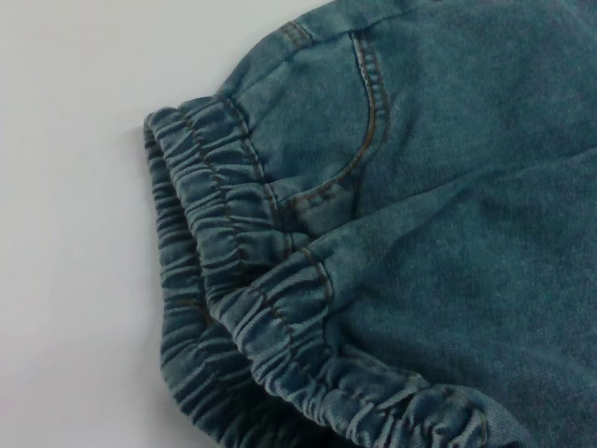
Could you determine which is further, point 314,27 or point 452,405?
point 314,27

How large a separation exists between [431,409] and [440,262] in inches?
2.72

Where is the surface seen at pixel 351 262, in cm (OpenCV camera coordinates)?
(2.6, 1.6, 24.6)

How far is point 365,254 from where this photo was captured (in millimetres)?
248

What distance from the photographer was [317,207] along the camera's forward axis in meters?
0.270

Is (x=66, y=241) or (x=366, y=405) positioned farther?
(x=66, y=241)

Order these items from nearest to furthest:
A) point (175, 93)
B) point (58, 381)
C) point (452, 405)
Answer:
1. point (452, 405)
2. point (58, 381)
3. point (175, 93)

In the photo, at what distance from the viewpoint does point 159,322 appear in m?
0.256

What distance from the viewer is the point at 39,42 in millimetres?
312

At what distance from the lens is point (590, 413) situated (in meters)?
0.230

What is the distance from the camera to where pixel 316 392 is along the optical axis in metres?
0.217

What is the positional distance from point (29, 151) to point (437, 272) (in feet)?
0.680

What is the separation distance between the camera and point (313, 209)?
269 millimetres

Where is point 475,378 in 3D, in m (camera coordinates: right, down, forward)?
(0.074, 0.061, 0.231)

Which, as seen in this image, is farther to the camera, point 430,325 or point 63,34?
point 63,34

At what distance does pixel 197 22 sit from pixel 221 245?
0.465 feet

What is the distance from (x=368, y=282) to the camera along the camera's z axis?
0.246 m

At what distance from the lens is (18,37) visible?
1.027ft

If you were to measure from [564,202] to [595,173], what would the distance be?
0.89 inches

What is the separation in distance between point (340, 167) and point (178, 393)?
12.9 centimetres

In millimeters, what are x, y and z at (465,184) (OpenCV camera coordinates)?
(81, -20, 269)

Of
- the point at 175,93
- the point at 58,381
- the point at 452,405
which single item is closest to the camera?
the point at 452,405
